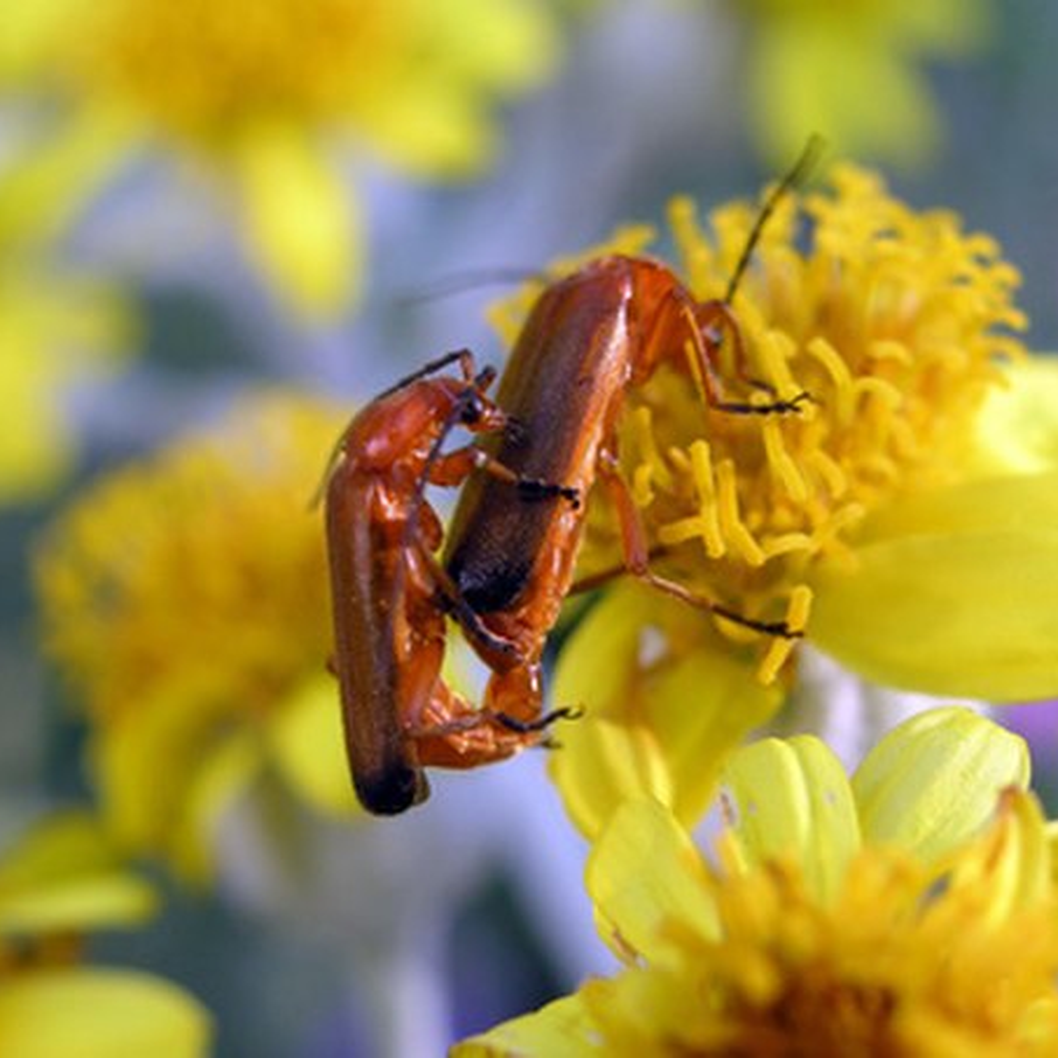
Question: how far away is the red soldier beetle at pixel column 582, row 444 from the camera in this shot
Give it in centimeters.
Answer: 6.2

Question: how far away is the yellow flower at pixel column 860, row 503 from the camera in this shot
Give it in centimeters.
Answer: 6.5

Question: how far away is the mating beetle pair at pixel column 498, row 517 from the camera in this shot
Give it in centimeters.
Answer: 6.2

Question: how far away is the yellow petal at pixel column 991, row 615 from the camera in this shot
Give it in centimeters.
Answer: 6.3

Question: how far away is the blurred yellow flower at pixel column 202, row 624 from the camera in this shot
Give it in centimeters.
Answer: 7.7

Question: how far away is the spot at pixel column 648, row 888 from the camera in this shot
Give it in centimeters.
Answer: 5.8

